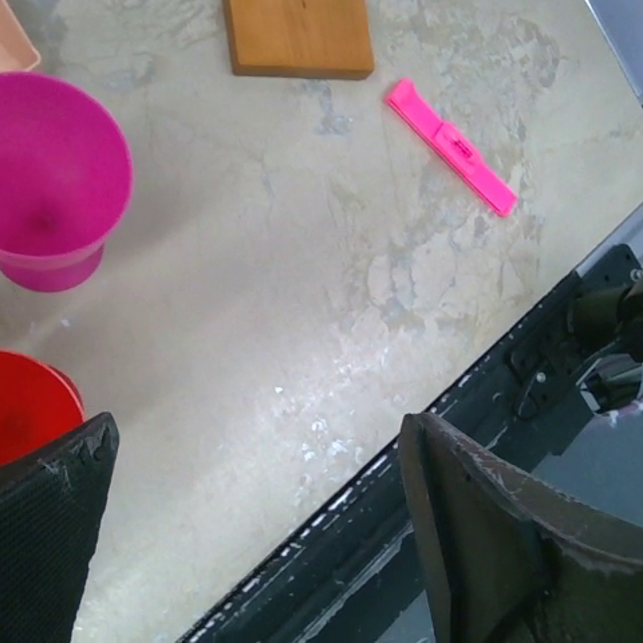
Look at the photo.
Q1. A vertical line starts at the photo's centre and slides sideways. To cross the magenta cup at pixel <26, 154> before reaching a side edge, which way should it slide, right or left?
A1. left

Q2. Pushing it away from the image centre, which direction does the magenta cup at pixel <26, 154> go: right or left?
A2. left

